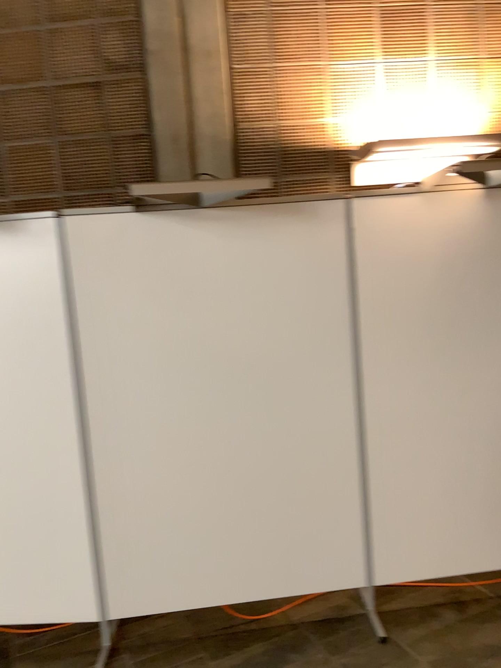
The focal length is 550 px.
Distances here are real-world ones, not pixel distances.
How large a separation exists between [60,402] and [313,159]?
1.61m

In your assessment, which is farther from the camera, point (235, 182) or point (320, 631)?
point (320, 631)

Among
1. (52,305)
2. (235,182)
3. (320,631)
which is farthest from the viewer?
(320,631)

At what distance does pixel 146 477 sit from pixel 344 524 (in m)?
0.94

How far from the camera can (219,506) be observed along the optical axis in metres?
2.51

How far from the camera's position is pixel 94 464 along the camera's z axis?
2.44m

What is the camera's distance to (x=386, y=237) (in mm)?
2457

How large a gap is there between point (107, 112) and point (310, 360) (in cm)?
150

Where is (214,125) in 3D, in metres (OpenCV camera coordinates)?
(-0.16, -0.94, 2.58)

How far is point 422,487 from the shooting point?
2588mm

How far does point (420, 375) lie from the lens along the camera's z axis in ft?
8.31

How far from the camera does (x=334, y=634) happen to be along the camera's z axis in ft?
8.22

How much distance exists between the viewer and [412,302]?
249cm

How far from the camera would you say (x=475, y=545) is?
2.63m

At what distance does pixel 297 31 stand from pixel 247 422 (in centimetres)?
182

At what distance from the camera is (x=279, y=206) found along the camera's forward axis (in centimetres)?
240

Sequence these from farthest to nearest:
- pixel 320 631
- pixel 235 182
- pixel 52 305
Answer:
1. pixel 320 631
2. pixel 52 305
3. pixel 235 182

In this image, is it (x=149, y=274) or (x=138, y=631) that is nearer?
(x=149, y=274)

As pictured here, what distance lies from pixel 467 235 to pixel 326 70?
1012mm

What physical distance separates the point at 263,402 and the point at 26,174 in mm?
1559

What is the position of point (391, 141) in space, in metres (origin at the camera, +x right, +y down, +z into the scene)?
(0.62, -0.81, 2.41)

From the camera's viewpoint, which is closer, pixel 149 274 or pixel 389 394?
pixel 149 274

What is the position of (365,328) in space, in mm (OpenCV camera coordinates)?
(521, 10, 2490)
